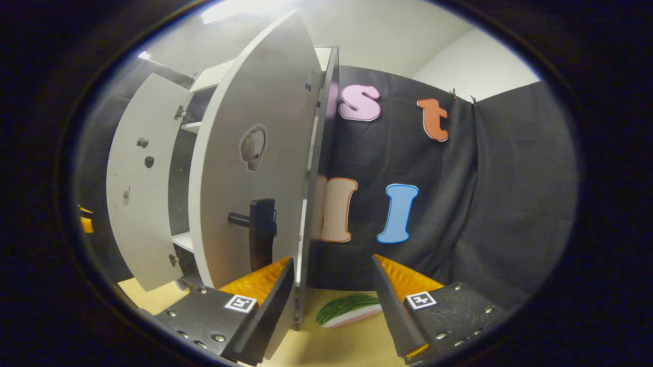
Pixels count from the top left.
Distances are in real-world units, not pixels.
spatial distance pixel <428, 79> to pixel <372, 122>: 1344 mm
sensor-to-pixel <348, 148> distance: 672 mm
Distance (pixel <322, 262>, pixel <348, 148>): 590 mm
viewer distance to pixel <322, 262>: 705 mm
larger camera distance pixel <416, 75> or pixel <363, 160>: pixel <416, 75>
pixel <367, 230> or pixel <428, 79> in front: pixel <367, 230>
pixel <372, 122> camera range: 666 mm
